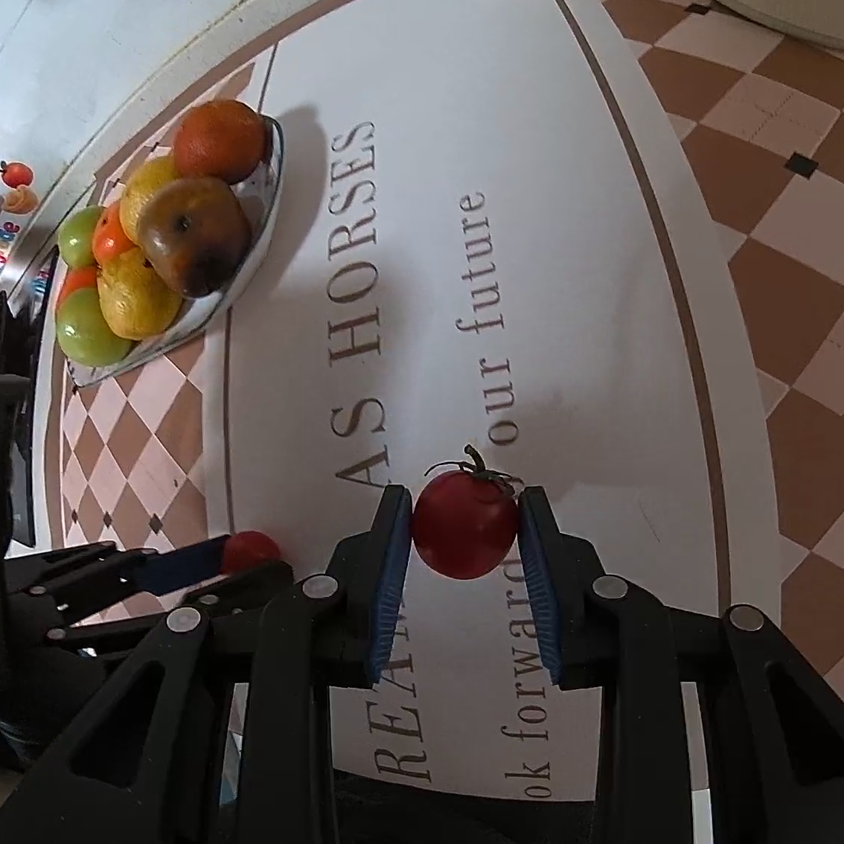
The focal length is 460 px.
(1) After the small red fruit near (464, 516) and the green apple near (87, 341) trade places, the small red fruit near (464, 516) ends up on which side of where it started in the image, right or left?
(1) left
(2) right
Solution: 1
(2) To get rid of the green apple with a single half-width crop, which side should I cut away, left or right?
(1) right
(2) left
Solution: 2
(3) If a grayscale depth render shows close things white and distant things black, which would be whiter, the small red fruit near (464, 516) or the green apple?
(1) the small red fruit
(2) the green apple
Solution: 1
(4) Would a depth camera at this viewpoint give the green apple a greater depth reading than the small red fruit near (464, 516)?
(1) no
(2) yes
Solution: 2
